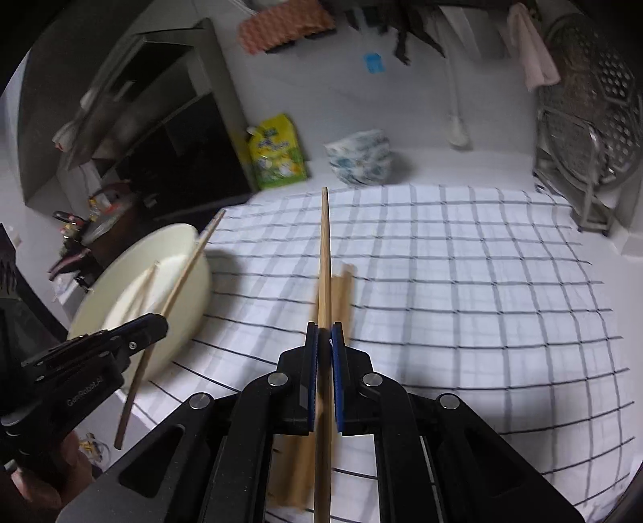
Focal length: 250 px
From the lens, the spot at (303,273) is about 31 cm away.
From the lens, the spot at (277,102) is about 47 cm away.
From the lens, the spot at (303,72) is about 40 cm away.
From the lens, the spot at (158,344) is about 22 cm away.
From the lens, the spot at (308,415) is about 7 cm away.
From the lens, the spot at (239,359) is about 24 cm away.
